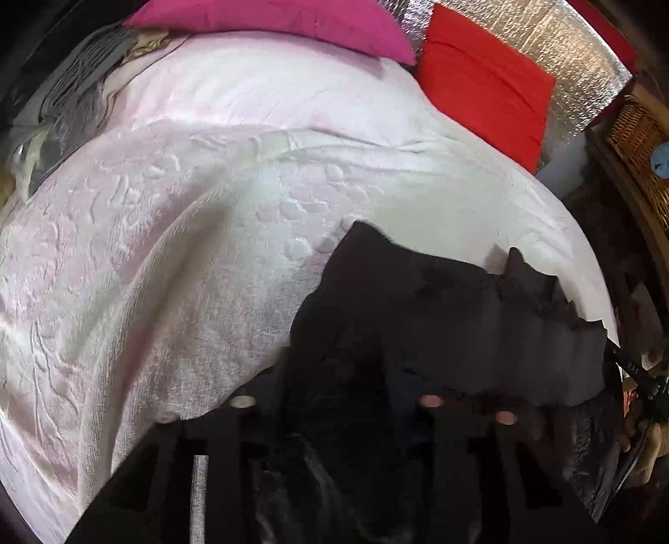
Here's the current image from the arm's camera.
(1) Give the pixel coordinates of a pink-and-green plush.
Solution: Can't see any pink-and-green plush
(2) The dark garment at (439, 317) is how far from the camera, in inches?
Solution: 5.7
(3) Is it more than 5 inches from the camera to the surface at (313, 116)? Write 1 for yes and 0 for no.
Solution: 1
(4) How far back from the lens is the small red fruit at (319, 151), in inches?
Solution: Not in this picture
